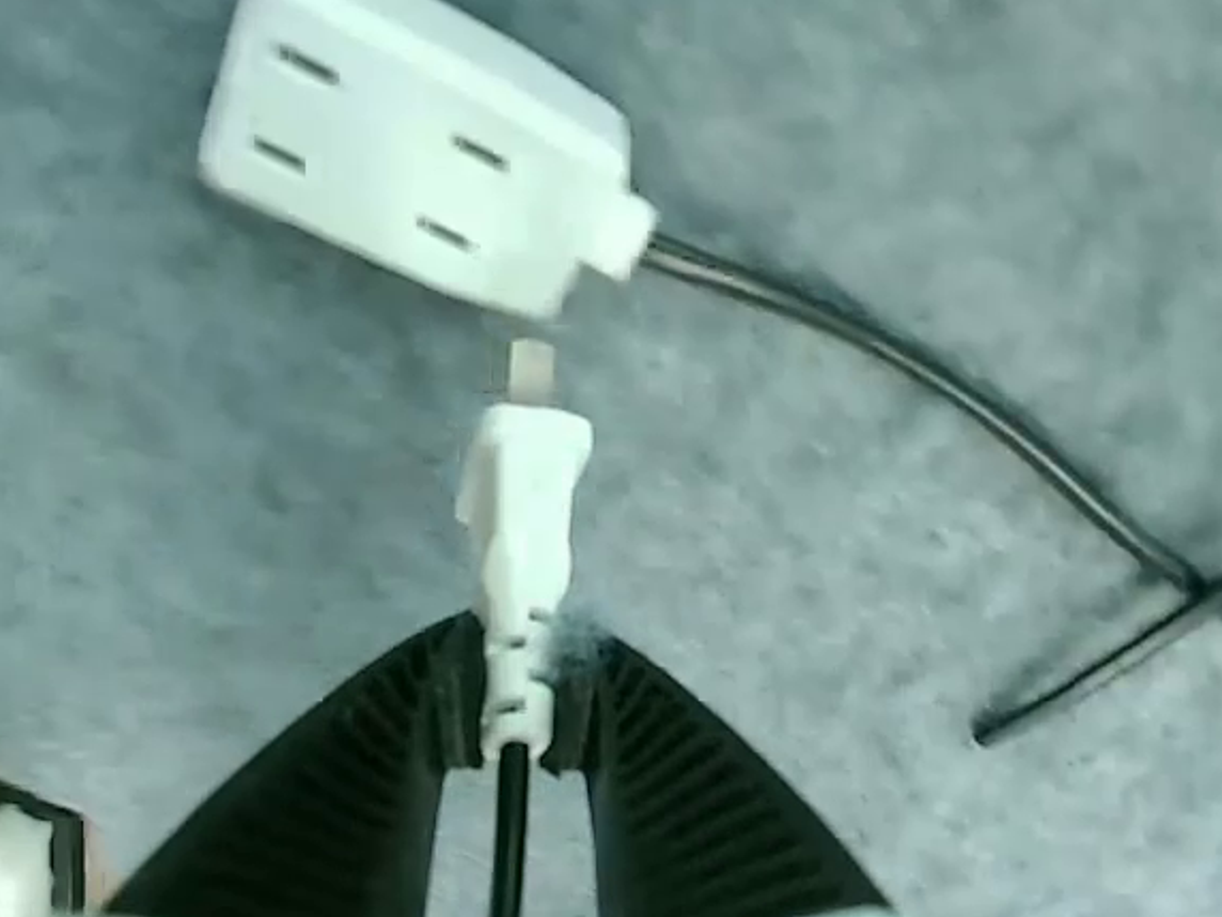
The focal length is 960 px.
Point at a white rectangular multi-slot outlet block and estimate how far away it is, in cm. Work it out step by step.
Location: (415, 152)
Opposite edges: (224, 44), (648, 237)
Span in pixels = √((648 - 224)² + (237 - 44)²) = 466 px
True span ≈ 5.8 cm
Distance from the camera = focal length × true span / span in pixels = 960 × 5.8 / 466 = 11.9 cm
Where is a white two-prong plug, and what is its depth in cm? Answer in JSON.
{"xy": [518, 494], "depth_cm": 12.6}
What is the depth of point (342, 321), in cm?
15.1
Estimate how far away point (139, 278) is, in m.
0.149
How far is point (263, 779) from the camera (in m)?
0.094
